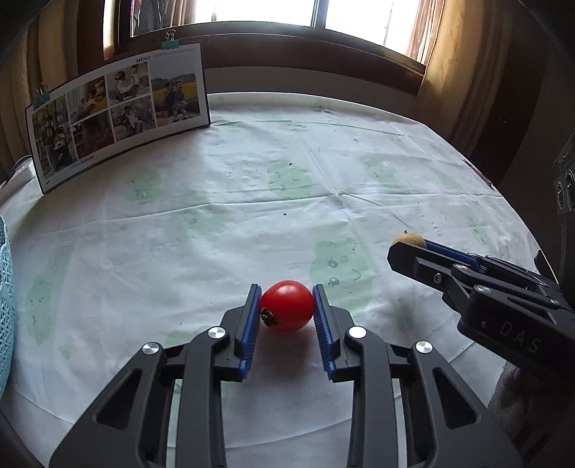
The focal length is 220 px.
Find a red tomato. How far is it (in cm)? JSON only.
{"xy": [286, 306], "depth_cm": 10.5}
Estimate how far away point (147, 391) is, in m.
0.044
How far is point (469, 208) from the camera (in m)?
0.237
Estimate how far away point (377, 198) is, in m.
0.213
